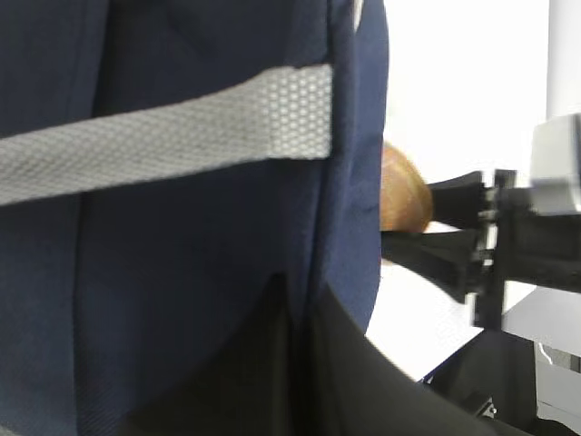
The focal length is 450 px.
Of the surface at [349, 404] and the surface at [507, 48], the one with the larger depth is the surface at [507, 48].
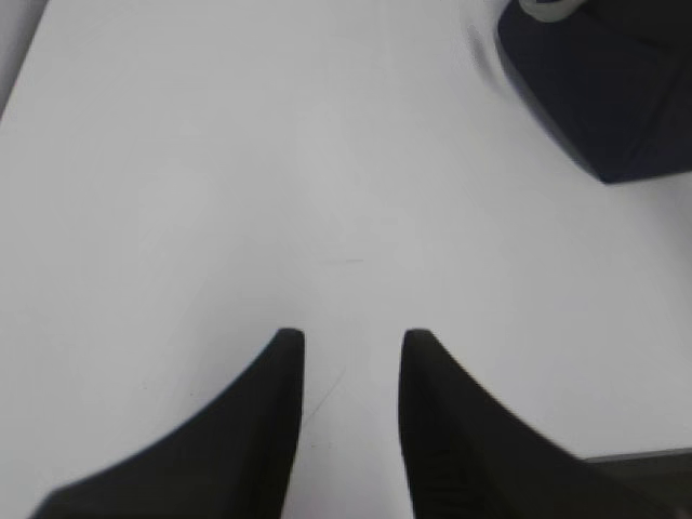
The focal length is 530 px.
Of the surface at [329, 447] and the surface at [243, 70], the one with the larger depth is the surface at [243, 70].
